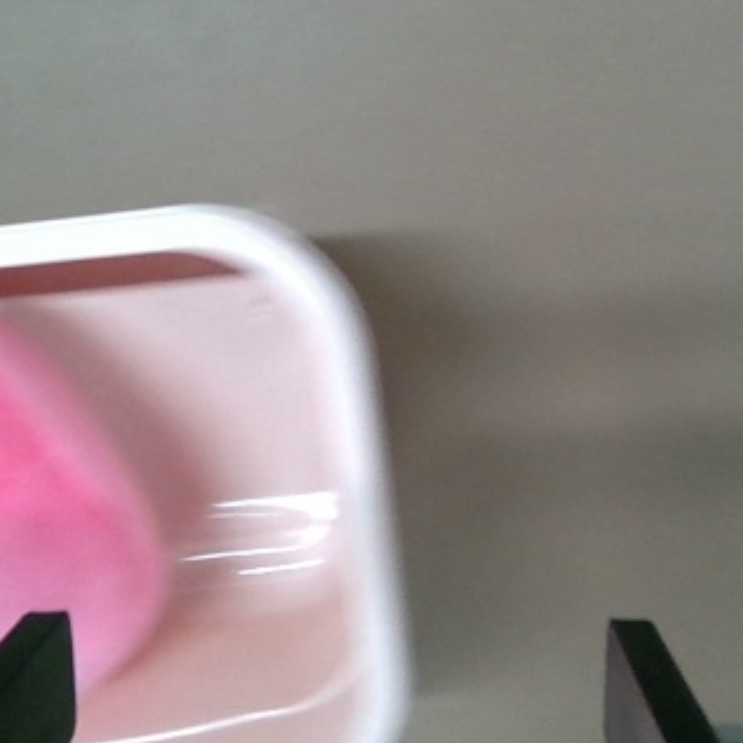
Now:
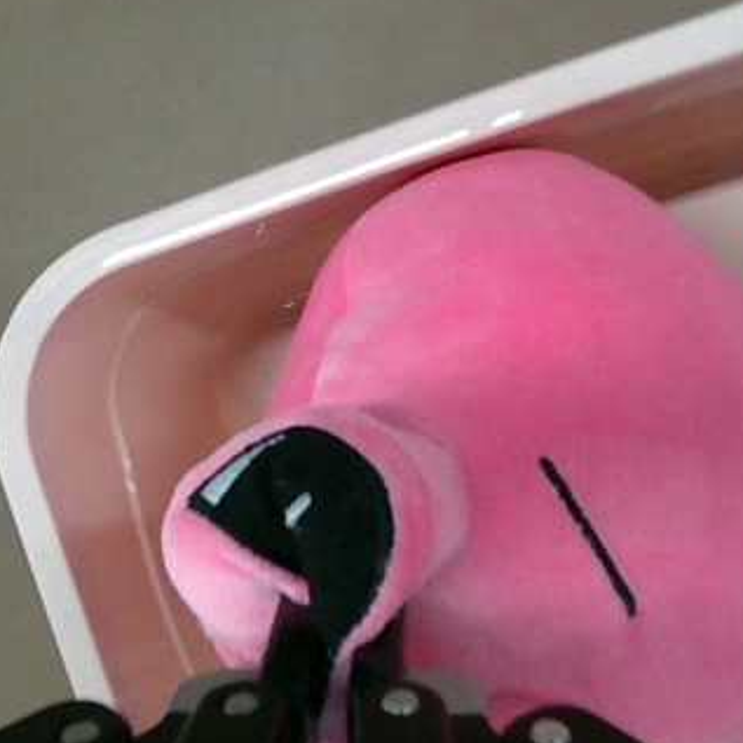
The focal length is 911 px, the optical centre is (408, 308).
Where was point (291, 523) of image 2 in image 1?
out of view
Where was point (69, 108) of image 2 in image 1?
out of view
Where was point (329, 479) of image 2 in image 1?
moved
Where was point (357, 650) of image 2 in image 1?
on the gripper
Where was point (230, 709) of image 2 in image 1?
on the gripper
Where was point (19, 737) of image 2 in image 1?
on the gripper
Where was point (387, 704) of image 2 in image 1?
on the gripper
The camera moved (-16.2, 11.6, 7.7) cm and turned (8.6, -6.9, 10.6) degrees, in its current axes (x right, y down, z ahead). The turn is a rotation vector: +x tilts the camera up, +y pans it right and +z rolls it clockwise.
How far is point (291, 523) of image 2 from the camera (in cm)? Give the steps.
Same point in image 1: out of view, so can't triangulate
Depth ≈ 14.2 cm
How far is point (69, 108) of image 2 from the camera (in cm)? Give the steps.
Same point in image 1: out of view, so can't triangulate
Depth ≈ 41.2 cm
